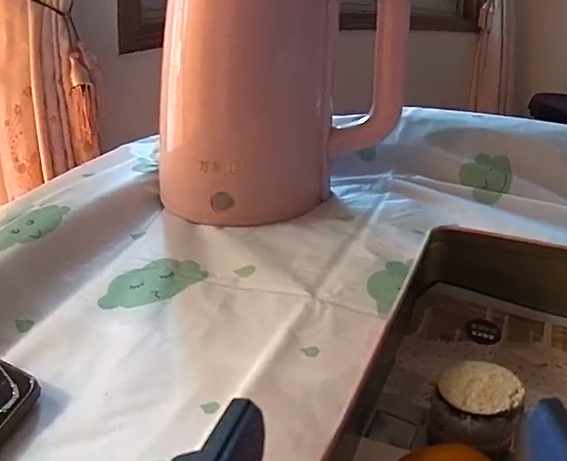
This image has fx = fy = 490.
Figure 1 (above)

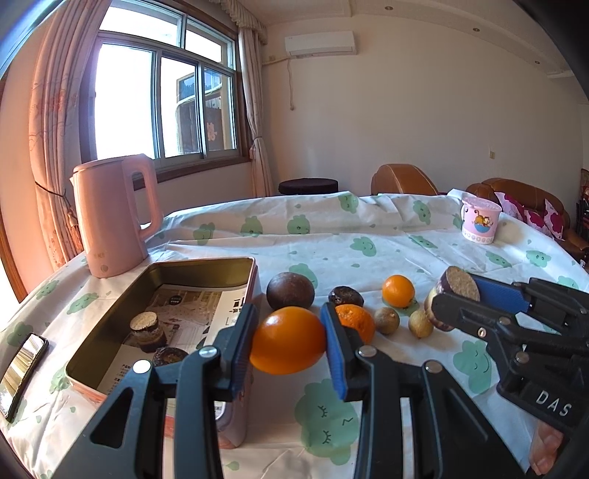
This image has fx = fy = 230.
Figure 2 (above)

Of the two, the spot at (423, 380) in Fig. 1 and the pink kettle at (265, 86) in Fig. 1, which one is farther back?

As for the spot at (423, 380) in Fig. 1 and the pink kettle at (265, 86) in Fig. 1, the farther away is the pink kettle at (265, 86) in Fig. 1.

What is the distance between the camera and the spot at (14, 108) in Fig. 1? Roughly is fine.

The z-distance from the camera to the spot at (14, 108) in Fig. 1 is 77 cm.

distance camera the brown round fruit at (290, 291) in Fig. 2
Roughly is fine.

Along the camera's viewing axis, the brown round fruit at (290, 291) in Fig. 2 is 21 cm out.

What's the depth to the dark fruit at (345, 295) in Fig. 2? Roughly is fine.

The dark fruit at (345, 295) in Fig. 2 has a depth from the camera of 22 cm.

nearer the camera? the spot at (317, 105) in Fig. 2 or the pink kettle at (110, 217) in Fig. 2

Of the spot at (317, 105) in Fig. 2 and the pink kettle at (110, 217) in Fig. 2, the one in front from the camera's view is the pink kettle at (110, 217) in Fig. 2.

